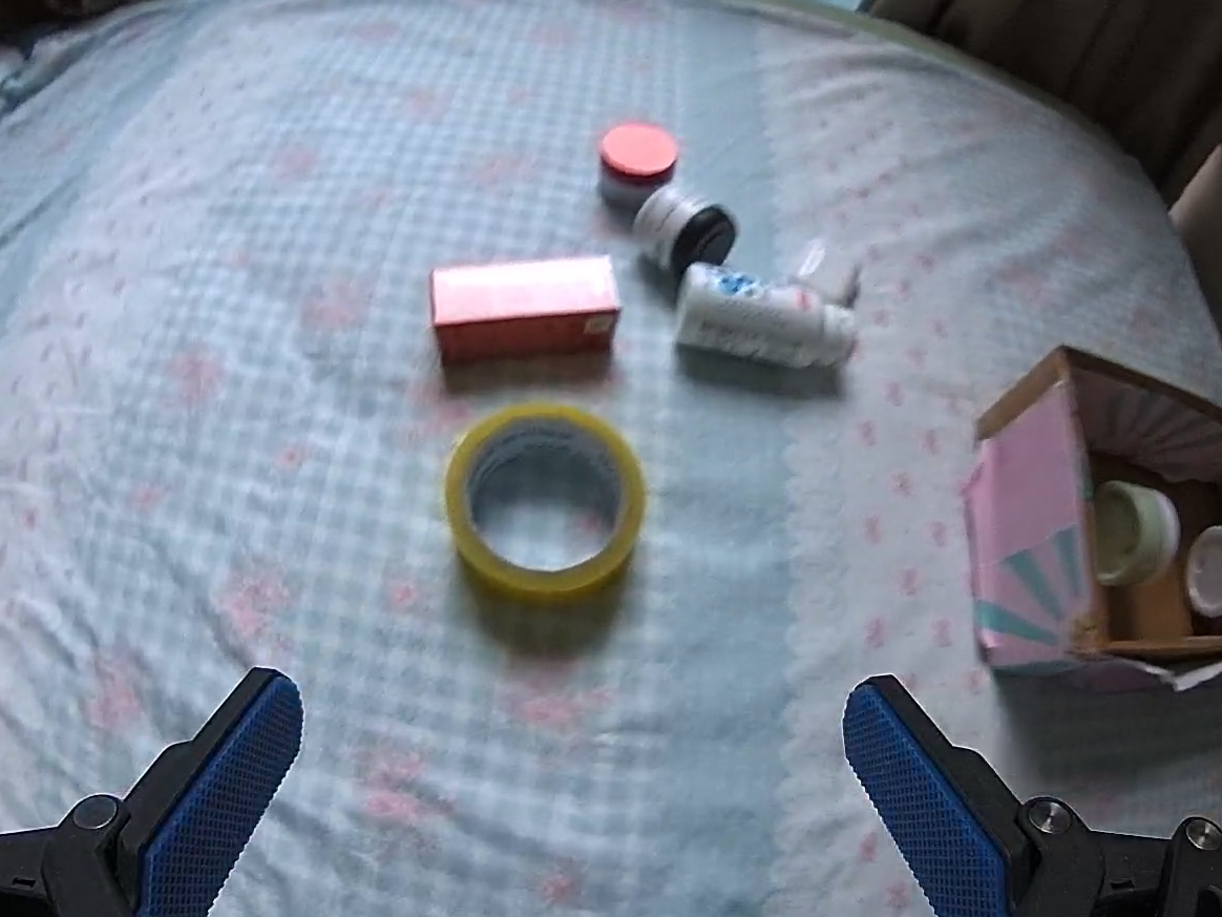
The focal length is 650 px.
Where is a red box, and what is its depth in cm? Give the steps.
Location: (549, 304)
Opposite edges: (431, 316), (617, 300)
Apparent size = √((617 − 431)² + (316 − 300)²) = 187 px
Real size ≈ 10.2 cm
Depth = focal length × real size / apparent size = 650 × 10.2 / 187 = 35.5 cm
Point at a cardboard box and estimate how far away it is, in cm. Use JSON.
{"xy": [1033, 606], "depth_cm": 28.7}
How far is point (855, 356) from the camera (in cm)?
38.8
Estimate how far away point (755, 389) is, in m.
0.375
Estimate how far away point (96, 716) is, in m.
0.277
